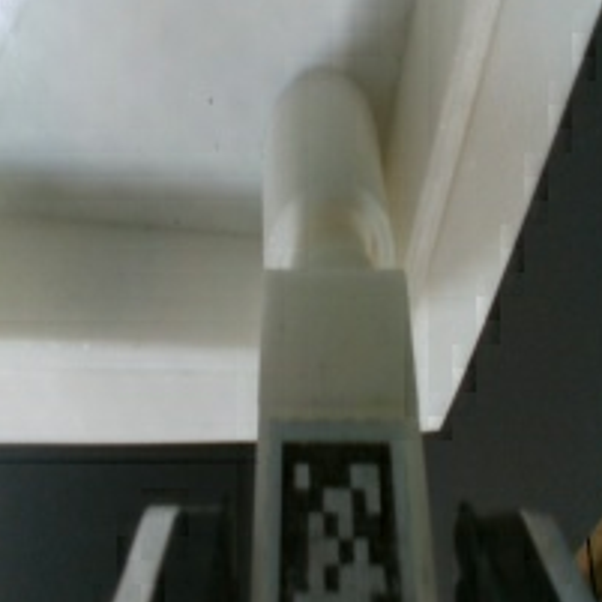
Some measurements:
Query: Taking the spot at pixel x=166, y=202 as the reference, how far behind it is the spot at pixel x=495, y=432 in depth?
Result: 7.6 cm.
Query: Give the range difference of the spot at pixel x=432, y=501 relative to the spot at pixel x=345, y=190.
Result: 13.0 cm.
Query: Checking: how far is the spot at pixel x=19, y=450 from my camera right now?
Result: 19.1 cm.
